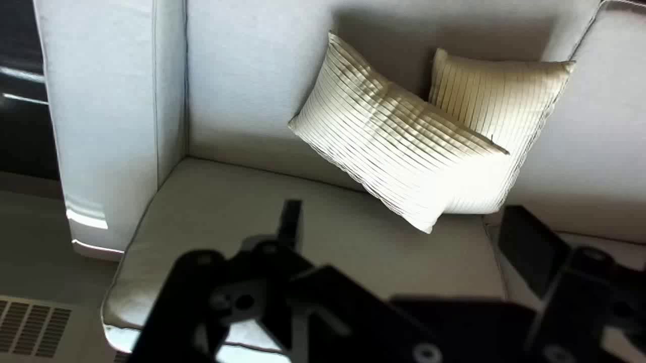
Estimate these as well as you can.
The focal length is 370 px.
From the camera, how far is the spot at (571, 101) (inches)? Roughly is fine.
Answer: 35
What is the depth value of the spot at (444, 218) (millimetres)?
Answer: 1044
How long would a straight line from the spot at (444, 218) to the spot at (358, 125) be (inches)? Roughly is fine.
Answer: 18
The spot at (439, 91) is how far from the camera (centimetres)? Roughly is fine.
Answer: 78
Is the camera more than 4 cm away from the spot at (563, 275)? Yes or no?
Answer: yes
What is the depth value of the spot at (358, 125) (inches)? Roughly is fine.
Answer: 30
